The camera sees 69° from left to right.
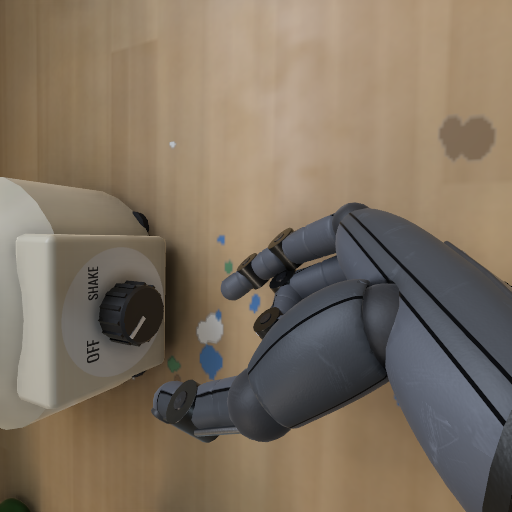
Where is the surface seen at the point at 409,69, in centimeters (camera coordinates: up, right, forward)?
(8.6, 7.0, 17.1)

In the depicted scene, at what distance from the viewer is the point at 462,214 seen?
6.42 inches

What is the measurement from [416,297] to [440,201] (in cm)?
11.2

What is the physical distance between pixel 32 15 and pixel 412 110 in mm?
305

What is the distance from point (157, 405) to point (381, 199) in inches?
5.22

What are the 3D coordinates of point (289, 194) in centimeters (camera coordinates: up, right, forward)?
(3.3, 1.8, 20.0)

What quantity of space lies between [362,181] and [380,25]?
73mm

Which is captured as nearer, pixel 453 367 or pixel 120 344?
pixel 453 367

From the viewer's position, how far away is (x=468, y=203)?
16.2cm

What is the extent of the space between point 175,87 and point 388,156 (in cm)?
13.9

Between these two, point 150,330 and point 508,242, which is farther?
point 150,330

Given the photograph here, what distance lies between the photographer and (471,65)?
160 mm

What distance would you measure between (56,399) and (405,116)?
0.673ft

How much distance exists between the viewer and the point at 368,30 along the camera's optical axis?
0.179m

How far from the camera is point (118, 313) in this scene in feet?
0.583

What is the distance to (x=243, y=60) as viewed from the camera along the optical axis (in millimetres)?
210

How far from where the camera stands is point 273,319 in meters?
0.134

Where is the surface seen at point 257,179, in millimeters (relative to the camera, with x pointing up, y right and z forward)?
(43, 1, 209)

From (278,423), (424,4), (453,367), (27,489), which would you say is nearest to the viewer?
(453,367)

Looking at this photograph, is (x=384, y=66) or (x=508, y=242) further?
(x=384, y=66)

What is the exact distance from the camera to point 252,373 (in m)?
0.091

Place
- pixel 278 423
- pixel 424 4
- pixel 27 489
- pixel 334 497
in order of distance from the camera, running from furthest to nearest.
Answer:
pixel 27 489, pixel 334 497, pixel 424 4, pixel 278 423

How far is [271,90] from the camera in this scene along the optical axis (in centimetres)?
20.3
